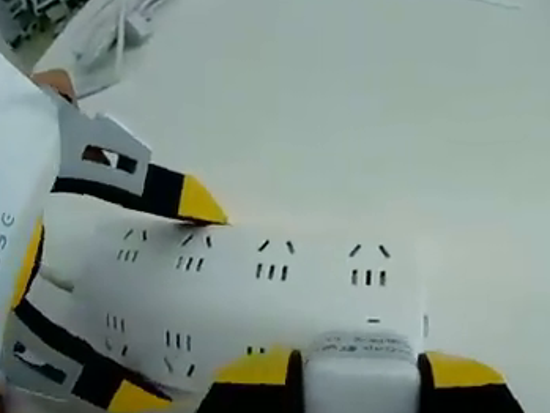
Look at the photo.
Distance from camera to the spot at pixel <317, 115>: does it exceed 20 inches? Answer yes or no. No
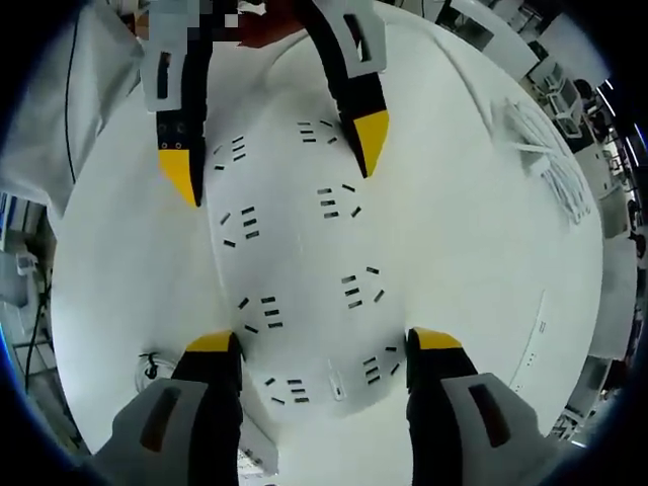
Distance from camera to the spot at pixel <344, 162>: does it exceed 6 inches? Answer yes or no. No
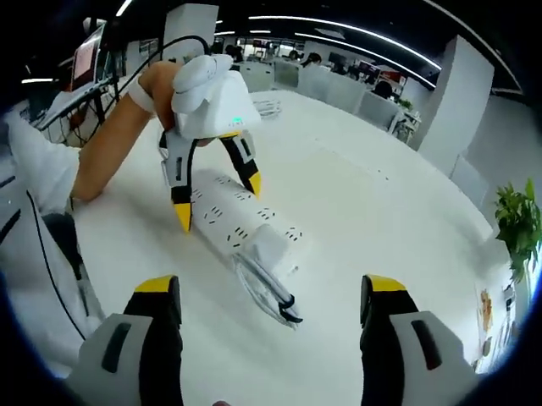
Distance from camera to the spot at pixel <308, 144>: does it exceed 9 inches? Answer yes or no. Yes
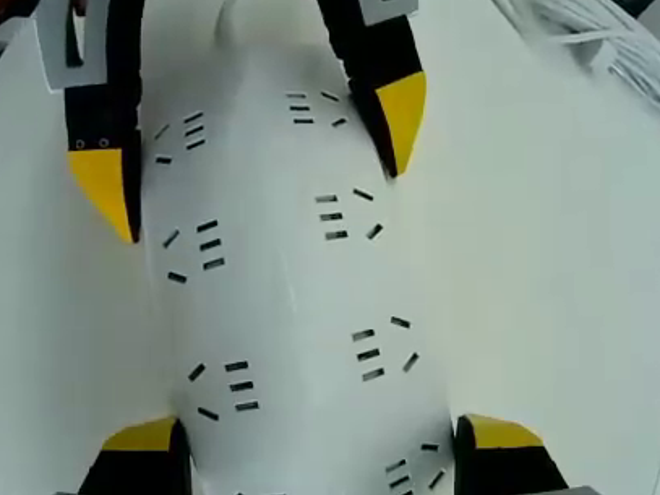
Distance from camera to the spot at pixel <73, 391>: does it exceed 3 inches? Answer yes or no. Yes
